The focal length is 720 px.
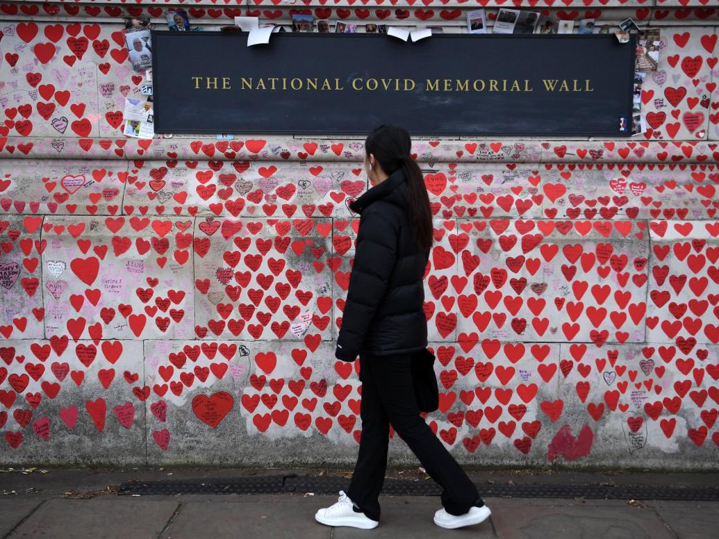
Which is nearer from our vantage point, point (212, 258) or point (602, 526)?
point (602, 526)

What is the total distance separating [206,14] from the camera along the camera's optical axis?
15.5 ft

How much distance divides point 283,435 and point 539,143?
253cm

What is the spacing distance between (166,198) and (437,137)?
5.97 ft

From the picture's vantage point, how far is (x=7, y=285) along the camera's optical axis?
4.63 m

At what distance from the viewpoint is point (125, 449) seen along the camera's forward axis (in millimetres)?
4662

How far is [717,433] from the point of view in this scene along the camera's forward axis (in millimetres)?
4515

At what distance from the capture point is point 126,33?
4.72m

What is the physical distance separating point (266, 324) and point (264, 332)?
6 cm

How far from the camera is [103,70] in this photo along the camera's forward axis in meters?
4.76

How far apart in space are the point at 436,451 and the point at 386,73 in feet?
8.19

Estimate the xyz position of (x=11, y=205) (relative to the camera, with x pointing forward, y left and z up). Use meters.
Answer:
(4.65, 2.23, 0.41)

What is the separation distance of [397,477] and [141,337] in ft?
6.09

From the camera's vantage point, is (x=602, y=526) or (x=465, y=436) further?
(x=465, y=436)

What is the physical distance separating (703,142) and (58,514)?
4.52m

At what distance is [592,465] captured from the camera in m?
4.57

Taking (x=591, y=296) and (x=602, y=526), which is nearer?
(x=602, y=526)

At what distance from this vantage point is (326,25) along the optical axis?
4.71m

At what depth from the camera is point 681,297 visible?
4495 mm

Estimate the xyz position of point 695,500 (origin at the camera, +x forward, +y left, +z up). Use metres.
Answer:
(4.12, -1.96, -1.35)

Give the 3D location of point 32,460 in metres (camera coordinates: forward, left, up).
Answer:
(4.69, 2.11, -1.24)
